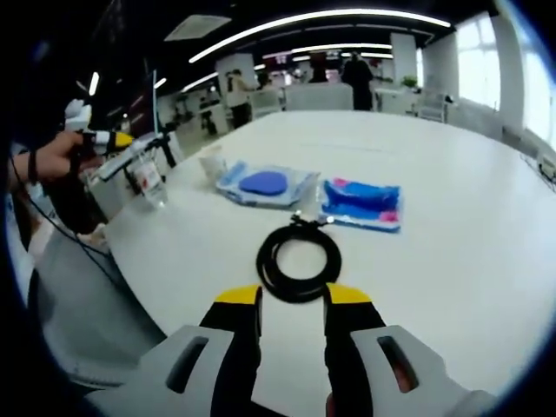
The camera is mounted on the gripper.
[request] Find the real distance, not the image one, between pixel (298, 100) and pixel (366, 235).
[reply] Somewhere around 113.1 cm.
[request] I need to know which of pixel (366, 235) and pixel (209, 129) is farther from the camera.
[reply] Pixel (209, 129) is the farther one.
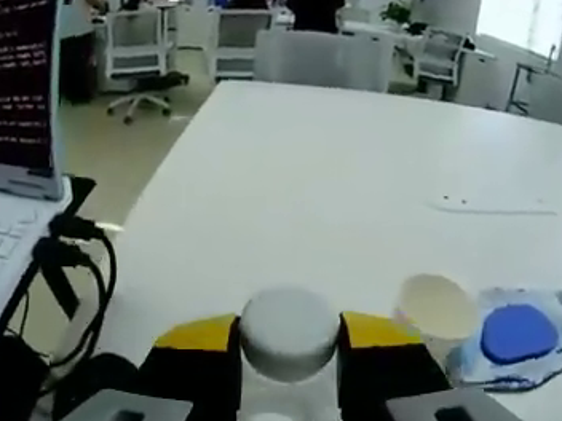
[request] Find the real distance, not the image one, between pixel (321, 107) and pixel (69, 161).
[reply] Somewhere around 191.7 cm.
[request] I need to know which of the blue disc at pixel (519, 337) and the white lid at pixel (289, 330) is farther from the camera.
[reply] The blue disc is the farther one.
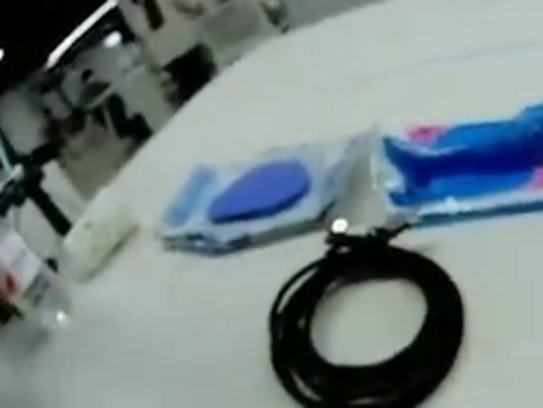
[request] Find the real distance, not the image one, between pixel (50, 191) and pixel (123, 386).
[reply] Somewhere around 189.6 cm.
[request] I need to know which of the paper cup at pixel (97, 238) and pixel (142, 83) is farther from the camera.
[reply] Pixel (142, 83) is the farther one.
